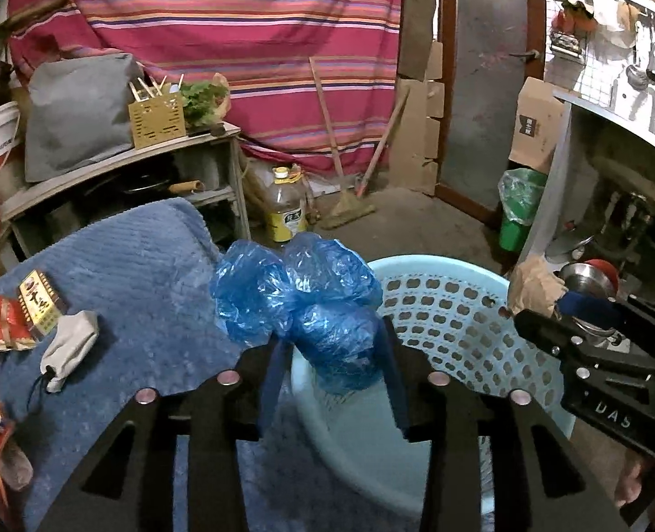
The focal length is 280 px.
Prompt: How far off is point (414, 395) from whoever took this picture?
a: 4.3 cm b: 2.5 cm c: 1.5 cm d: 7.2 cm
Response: d

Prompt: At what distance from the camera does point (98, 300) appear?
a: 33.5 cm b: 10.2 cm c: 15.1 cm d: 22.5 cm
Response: d

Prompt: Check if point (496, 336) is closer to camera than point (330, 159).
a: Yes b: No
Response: a

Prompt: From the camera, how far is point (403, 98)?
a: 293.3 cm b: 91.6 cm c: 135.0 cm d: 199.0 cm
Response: c

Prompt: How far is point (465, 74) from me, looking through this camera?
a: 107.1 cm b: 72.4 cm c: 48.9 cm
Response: a

